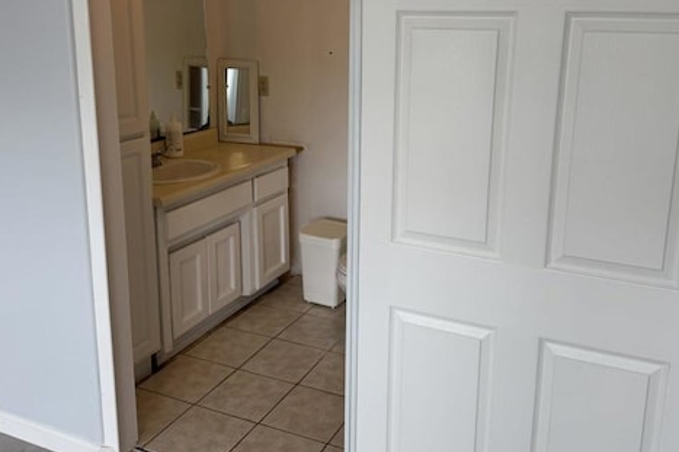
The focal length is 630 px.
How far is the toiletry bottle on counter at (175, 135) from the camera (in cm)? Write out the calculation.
Edge pixels: (174, 117), (174, 157)
True size ~ 21.1 cm
Size in the image = 157 - 117 = 40 px
Depth = focal length * true size / size in the image = 630 * 21.1 / 40 = 332.3 cm
